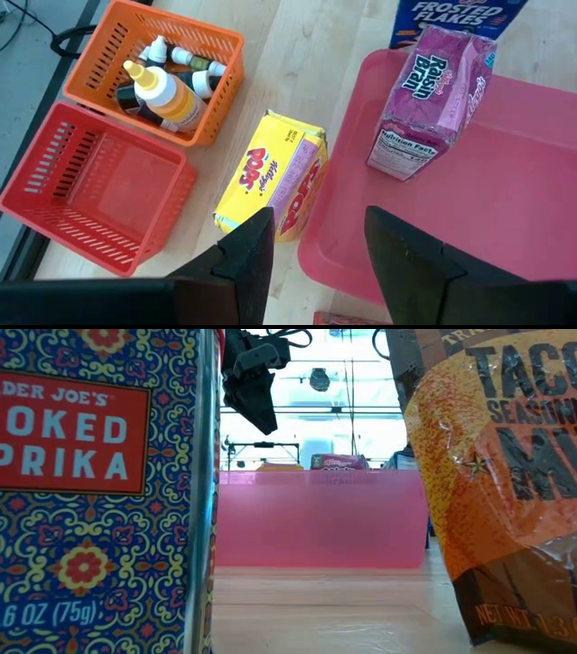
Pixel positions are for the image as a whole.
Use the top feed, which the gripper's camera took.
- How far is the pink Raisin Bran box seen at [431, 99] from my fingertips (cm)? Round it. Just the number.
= 10
